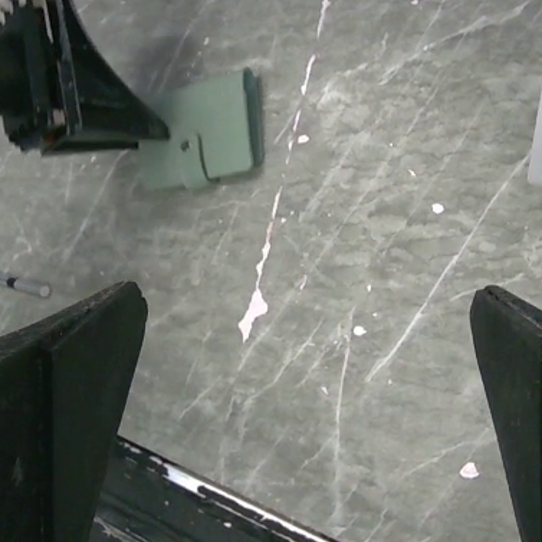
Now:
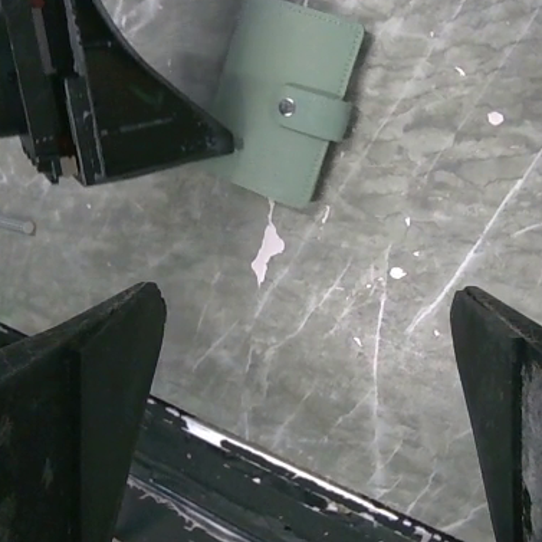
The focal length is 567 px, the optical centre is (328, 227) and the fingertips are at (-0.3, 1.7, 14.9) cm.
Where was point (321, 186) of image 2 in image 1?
[301, 259]
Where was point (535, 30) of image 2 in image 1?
[466, 145]
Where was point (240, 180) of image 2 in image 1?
[234, 252]
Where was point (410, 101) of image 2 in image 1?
[373, 194]
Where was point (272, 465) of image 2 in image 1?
[243, 508]
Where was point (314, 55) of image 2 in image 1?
[301, 156]
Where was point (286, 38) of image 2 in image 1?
[281, 142]
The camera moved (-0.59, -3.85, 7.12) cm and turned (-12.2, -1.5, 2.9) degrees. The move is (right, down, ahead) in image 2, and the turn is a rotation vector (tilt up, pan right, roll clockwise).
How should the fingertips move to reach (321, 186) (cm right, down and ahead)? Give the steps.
In image 1: (301, 259)
Lens distortion: small
With the camera's turn undone = (301, 259) rotated by (12.2, 1.5, -2.9) degrees = (314, 139)
Disparity in y = 139 − 186 = -47 px
Pixels from centre = 139 − 227 = -88 px
Depth = (focal length × move down − pixels from centre × move ahead) ÷ disparity = (567 × (-3.85) − (-88) × 7.12) ÷ (-47) = (-2182.95 − (-626.56)) ÷ (-47) = -1556.39 ÷ (-47) = 33.1 cm
Right of the camera = (x − centre x) × depth ÷ focal length = (321 − 328) × 33.1 ÷ 567 = -0.4 cm
Down from the camera = (y − centre y) × depth ÷ focal length = (186 − 227) × 33.1 ÷ 567 = -2.4 cm
From the fingertips = (right, down, depth) − fingertips = (-0.4, -2.4, 33.1) − (-0.3, 1.7, 14.9) = (-0.1, -4.1, 18.2) cm
Would closing now pinch that exact spot? no
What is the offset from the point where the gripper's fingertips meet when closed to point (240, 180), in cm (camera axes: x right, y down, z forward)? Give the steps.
In image 1: (234, 252)
Lens distortion: small
With the camera's turn undone = (234, 252) rotated by (12.2, 1.5, -2.9) degrees = (246, 135)
Disparity in y = 135 − 180 = -45 px
Pixels from centre = 135 − 227 = -92 px
Depth = (focal length × move down − pixels from centre × move ahead) ÷ disparity = (567 × (-3.85) − (-92) × 7.12) ÷ (-45) = (-2182.95 − (-655.04)) ÷ (-45) = -1527.91 ÷ (-45) = 34.0 cm
Right of the camera = (x − centre x) × depth ÷ focal length = (240 − 328) × 34.0 ÷ 567 = -5.3 cm
Down from the camera = (y − centre y) × depth ÷ focal length = (180 − 227) × 34.0 ÷ 567 = -2.8 cm
From the fingertips = (right, down, depth) − fingertips = (-5.3, -2.8, 34.0) − (-0.3, 1.7, 14.9) = (-5.0, -4.5, 19.1) cm
Would closing now pinch that exact spot? no
